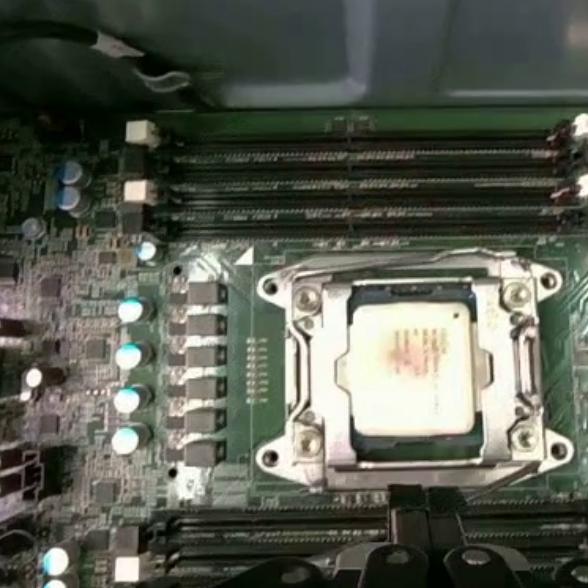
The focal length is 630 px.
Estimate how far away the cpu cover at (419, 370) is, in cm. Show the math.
Actual span ≈ 8.2 cm
Edge pixels: (286, 378), (539, 363)
Span in pixels = sqrt((539 - 286)^2 + (378 - 363)^2) = 253 px
Distance from the camera = focal length * actual span / span in pixels = 630 * 8.2 / 253 = 20.4 cm
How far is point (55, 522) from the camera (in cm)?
19.9
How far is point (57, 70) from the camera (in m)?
0.189
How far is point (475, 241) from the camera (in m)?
0.214
